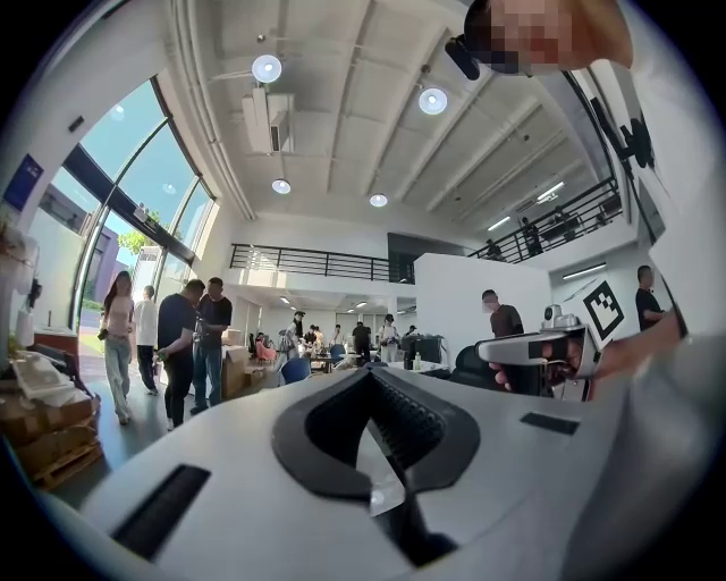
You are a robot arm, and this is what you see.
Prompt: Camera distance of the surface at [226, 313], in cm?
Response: About 180.3 centimeters.

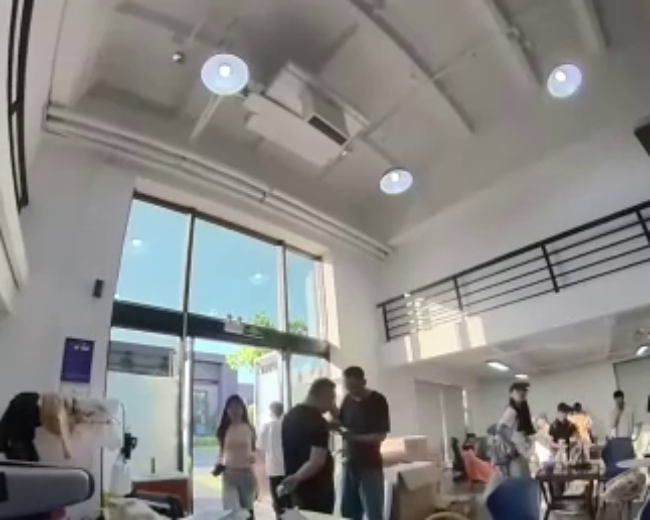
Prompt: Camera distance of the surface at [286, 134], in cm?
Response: About 443.4 centimeters.

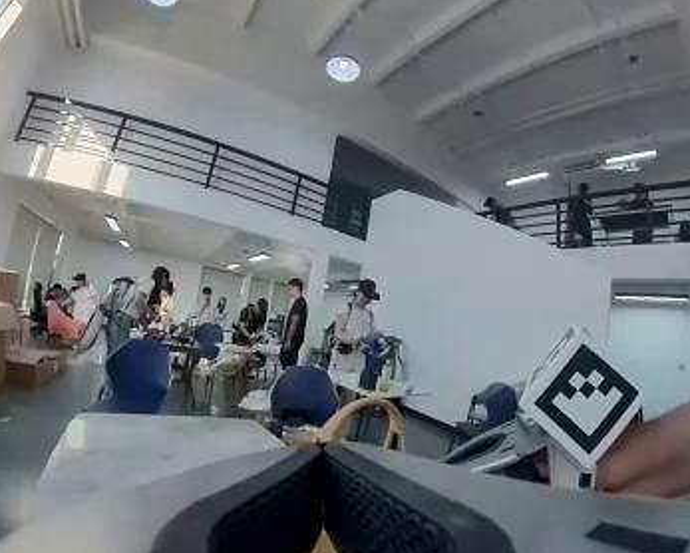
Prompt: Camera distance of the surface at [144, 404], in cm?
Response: About 154.4 centimeters.

